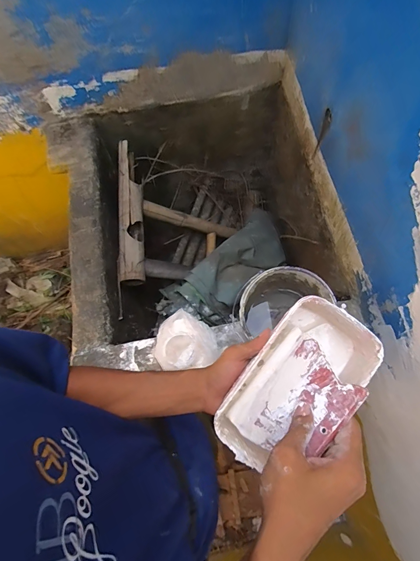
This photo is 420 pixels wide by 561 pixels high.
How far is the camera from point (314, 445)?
276 millimetres

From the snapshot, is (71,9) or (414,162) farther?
(71,9)

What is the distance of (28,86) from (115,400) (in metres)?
1.00

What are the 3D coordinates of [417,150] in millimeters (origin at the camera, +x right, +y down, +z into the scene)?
(317, -196, 483)

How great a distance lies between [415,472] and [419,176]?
0.63m

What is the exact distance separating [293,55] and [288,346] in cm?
94.2

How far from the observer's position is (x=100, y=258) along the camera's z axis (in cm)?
91.4

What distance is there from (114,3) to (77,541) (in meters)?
1.08

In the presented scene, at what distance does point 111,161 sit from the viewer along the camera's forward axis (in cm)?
128.7

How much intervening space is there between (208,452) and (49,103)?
109.4cm

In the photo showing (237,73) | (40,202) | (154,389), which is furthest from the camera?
(40,202)

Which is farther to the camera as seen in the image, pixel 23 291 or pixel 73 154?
pixel 23 291

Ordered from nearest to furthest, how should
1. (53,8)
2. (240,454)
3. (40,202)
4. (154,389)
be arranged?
(240,454) < (154,389) < (53,8) < (40,202)

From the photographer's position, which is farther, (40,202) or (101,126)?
(40,202)

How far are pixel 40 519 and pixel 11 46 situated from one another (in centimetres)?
108.5

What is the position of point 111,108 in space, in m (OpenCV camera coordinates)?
(-0.313, -0.550, 1.087)

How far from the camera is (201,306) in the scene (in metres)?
1.08

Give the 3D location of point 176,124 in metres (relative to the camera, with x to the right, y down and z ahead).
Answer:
(-0.116, -0.556, 1.197)

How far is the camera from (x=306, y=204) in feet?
3.43

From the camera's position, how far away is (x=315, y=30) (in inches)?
31.57

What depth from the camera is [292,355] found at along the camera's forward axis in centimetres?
33.8

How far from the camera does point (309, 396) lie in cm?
30.3

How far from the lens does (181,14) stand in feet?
2.90
